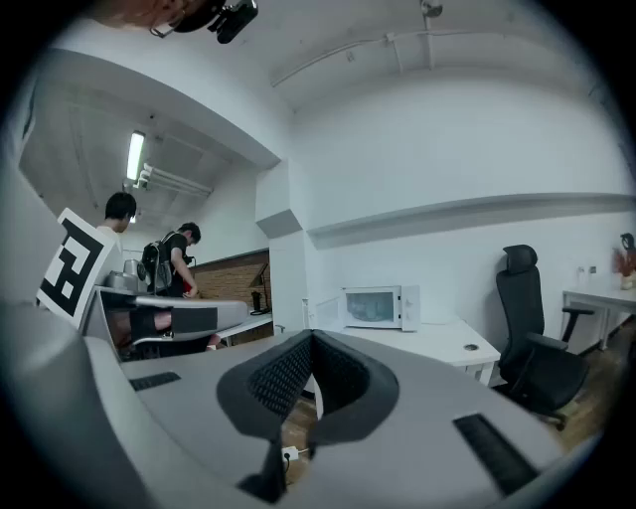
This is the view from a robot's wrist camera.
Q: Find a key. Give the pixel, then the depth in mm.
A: not found
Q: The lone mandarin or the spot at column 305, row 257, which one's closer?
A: not in the image
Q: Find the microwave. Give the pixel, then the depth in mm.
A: column 377, row 306, 816 millimeters
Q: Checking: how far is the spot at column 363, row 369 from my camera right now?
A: 64 millimeters
